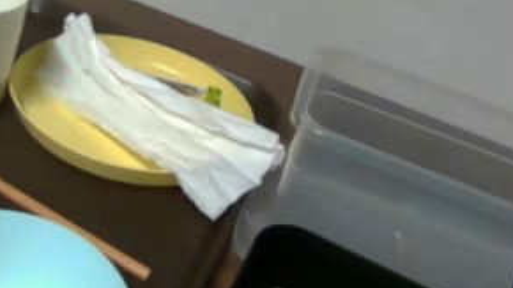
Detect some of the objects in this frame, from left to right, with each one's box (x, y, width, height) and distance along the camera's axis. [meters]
- yellow plate: [9, 35, 244, 151]; 0.399 m
- white paper napkin: [37, 14, 248, 205]; 0.378 m

